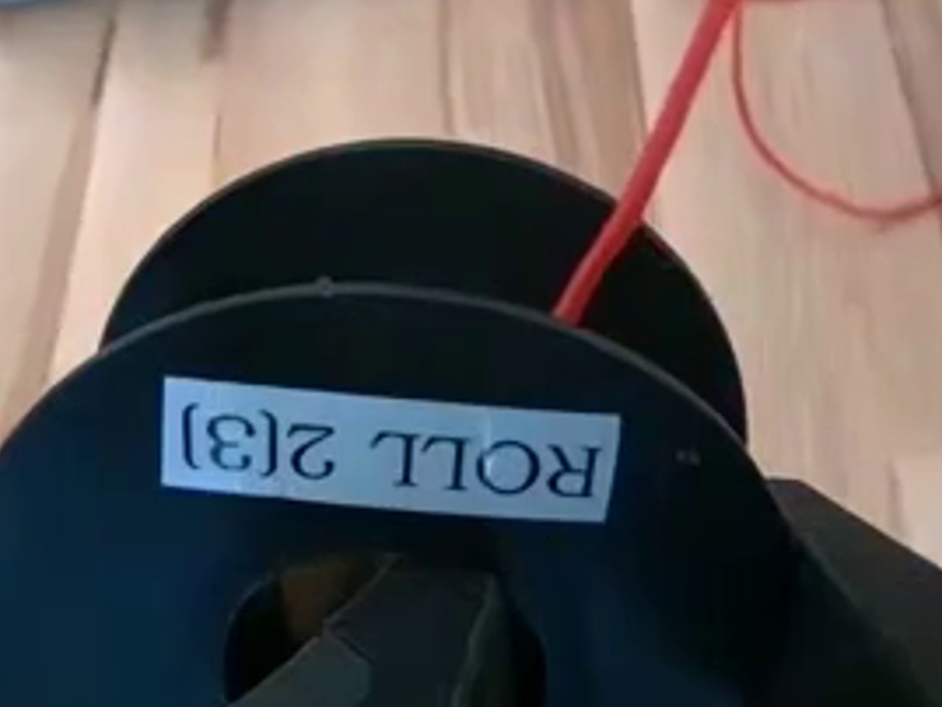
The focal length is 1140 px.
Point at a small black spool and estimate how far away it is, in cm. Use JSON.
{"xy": [400, 250], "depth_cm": 10.3}
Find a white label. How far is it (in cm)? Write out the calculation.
Pixel: (260, 442)
Edges: (161, 433), (615, 472)
Size in the image = √((615 - 161)² + (472 - 433)²) = 456 px
Physical size ≈ 3.4 cm
Distance = focal length × physical size / size in the image = 1140 × 3.4 / 456 = 8.5 cm
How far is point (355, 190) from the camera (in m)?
0.103
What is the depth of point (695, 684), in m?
0.093
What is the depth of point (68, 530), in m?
0.087
